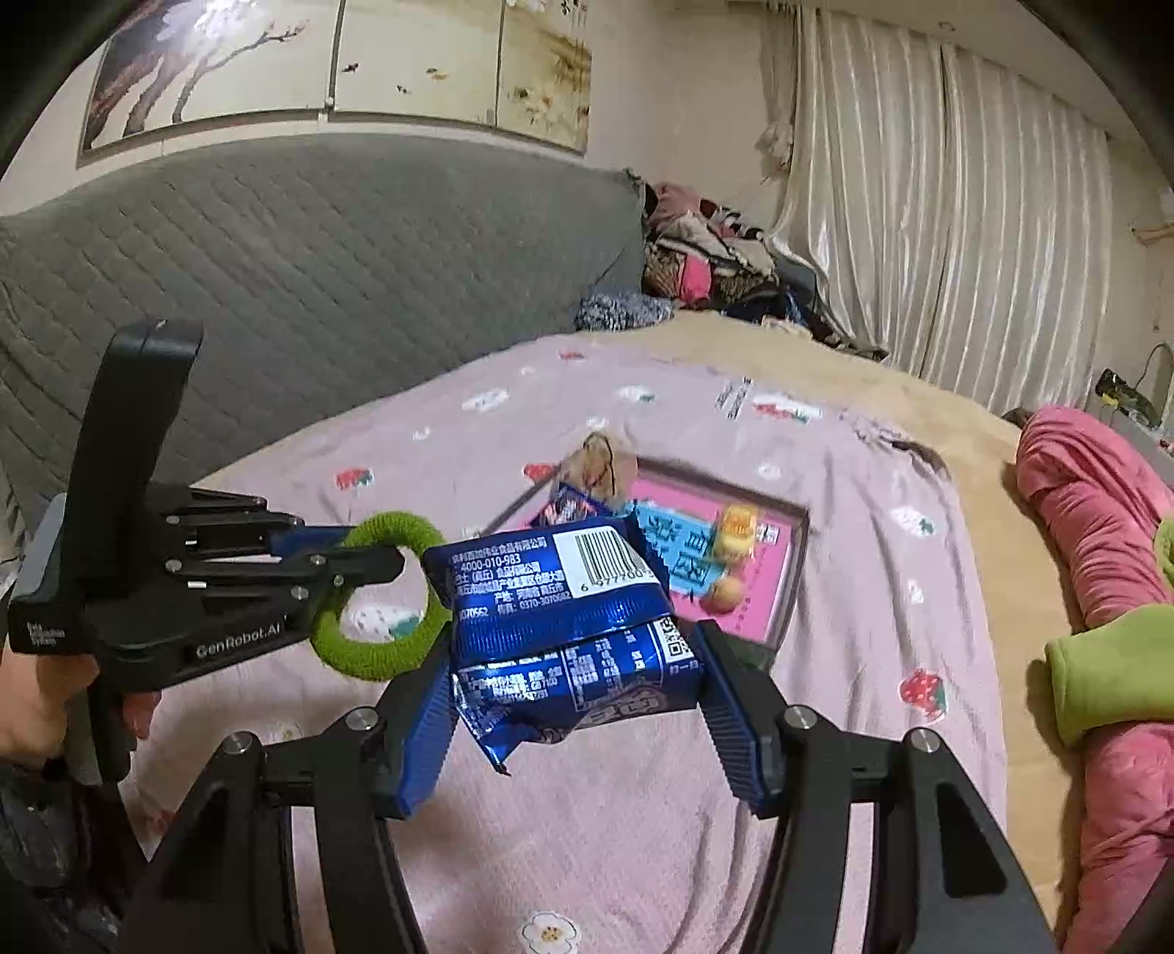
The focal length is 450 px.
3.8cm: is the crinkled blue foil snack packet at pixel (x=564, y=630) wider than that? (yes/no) yes
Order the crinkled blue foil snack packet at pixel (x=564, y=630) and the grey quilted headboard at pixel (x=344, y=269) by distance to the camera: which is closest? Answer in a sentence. Between the crinkled blue foil snack packet at pixel (x=564, y=630) and the grey quilted headboard at pixel (x=344, y=269), the one that comes first in depth is the crinkled blue foil snack packet.
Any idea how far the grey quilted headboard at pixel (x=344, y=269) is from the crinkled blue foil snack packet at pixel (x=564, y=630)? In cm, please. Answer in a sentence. The Euclidean distance from the grey quilted headboard at pixel (x=344, y=269) to the crinkled blue foil snack packet at pixel (x=564, y=630) measures 87.9cm.
